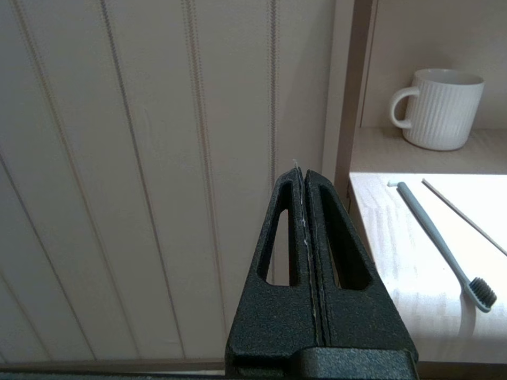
**Question:** How wide should I open the fingers to get around the white ribbed mug, in m?
**Answer:** 0.118

**Question:** How far away from the viewer does the grey toothbrush at column 479, row 292 sit, in m?
**Answer:** 0.306

**Question:** How far off is the white ribbed mug from whoever took this picture, in m?
**Answer:** 0.477

